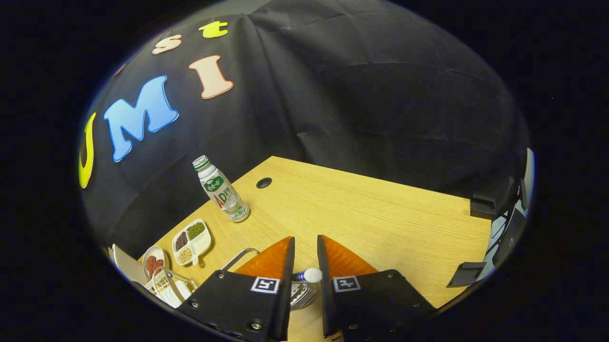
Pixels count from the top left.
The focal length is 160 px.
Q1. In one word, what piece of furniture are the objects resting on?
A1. Table

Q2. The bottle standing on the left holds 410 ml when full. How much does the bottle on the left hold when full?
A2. 410 ml

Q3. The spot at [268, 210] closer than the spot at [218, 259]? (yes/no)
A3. No.

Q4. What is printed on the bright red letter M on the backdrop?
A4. The letter M is blue, not red.

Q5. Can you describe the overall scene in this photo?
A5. A gripper with orange-lined fingers reaches over a light wooden table, seen through a wide fisheye lens. On the left side of the table are a bottle with a green and white label and a white divided dish holding small items. Behind the table hangs dark fabric decorated with large colourful letters.

